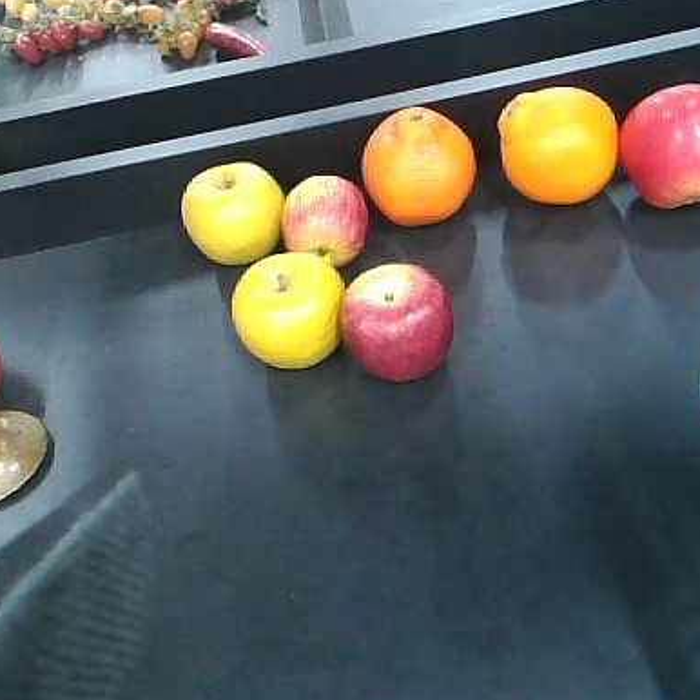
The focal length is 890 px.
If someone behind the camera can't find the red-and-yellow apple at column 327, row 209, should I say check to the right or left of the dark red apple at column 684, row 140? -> left
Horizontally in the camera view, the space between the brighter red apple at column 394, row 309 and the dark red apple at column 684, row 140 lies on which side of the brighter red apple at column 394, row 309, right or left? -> right
